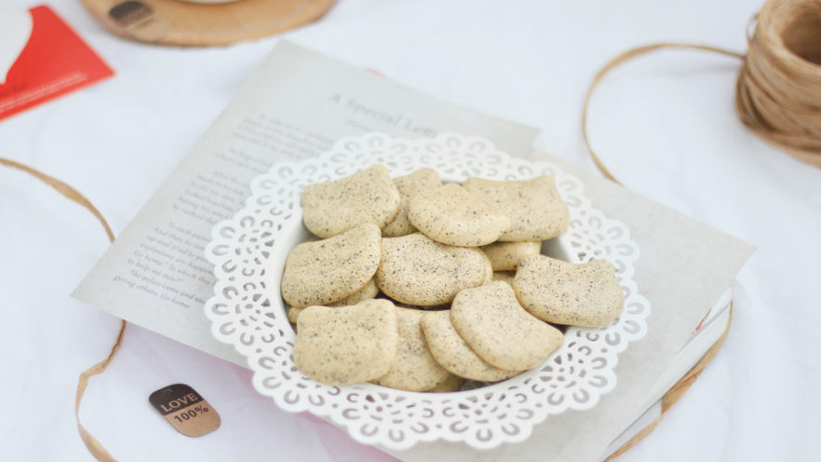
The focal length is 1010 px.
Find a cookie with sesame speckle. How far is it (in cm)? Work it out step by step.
Pixel: (503, 328)
Opposite edges: (454, 299), (548, 356)
Apparent size = sqrt((548 - 454)^2 + (356 - 299)^2) = 110 px
Physical size: about 4.7 cm
Distance from the camera = focal length * physical size / apparent size = 1010 * 4.7 / 110 = 43.2 cm
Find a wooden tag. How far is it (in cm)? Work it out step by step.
Pixel: (185, 410)
Opposite edges: (154, 391), (218, 428)
Apparent size = sqrt((218 - 154)^2 + (428 - 391)^2) = 74 px
Physical size: about 3.5 cm
Distance from the camera = focal length * physical size / apparent size = 1010 * 3.5 / 74 = 47.8 cm
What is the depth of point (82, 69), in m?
0.612
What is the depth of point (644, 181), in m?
0.583
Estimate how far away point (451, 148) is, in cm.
52.6
